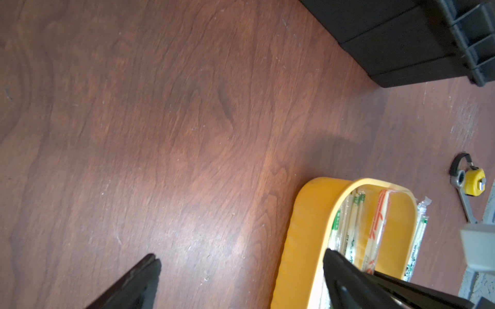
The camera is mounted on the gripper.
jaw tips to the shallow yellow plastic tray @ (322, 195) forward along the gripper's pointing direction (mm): 90
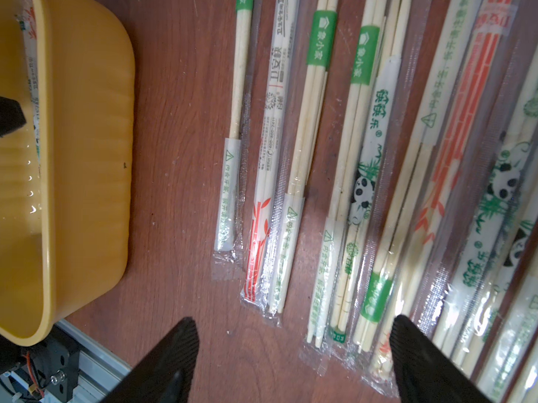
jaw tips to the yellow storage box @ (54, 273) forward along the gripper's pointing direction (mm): 55
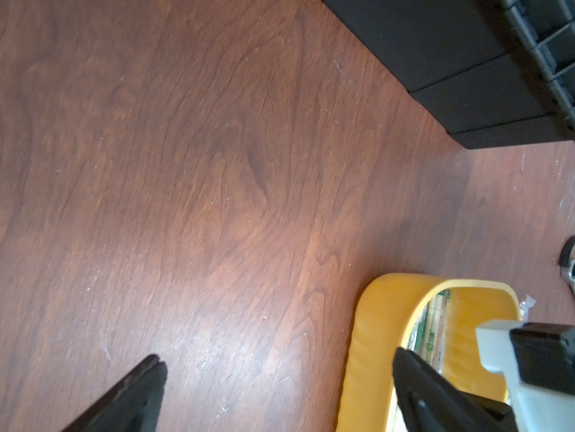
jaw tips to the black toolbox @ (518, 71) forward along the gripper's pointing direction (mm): 126
